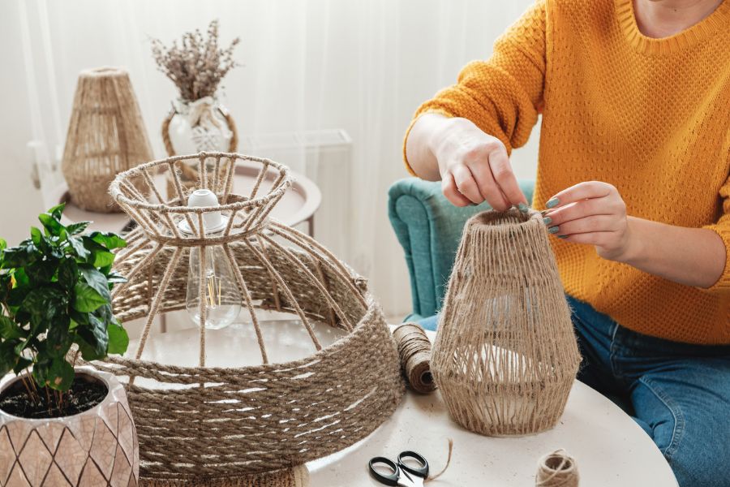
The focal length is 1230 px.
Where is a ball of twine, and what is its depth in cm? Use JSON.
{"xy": [414, 356], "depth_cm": 153.0}
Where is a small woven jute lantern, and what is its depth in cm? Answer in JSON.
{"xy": [505, 329], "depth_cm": 142.4}
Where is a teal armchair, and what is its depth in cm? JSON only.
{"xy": [430, 238], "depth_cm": 199.7}
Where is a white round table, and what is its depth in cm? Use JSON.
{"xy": [242, 183], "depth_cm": 218.3}
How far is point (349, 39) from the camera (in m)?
2.468
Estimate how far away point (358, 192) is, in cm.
256.8
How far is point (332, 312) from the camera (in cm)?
161.5
